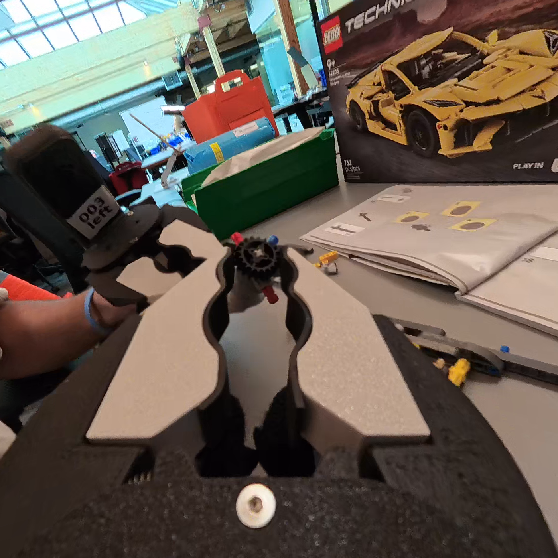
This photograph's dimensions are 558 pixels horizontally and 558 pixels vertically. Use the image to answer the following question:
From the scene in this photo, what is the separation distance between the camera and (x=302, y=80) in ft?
15.36

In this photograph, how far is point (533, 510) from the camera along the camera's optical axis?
54 mm

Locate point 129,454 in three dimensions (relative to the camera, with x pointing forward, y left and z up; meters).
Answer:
(0.058, 0.028, -0.033)

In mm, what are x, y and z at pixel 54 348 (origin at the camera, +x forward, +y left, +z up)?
(361, 265, -83)

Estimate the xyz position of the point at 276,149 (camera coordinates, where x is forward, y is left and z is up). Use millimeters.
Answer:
(579, 8, 229)

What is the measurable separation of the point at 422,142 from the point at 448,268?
278mm

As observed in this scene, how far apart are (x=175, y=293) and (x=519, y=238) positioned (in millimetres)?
320

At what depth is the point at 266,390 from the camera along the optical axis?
25.5cm

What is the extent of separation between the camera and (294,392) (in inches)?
2.83

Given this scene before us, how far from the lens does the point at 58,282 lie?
3060 millimetres

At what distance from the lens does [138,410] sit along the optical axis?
66mm

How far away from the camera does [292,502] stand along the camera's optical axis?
1.95 inches

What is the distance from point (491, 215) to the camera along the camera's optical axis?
35.9 cm

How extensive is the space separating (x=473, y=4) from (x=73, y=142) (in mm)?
430

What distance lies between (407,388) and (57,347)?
16.24 inches

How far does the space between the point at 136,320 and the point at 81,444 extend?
0.04 m

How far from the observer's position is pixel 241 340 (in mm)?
321

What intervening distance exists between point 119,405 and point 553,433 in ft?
0.70
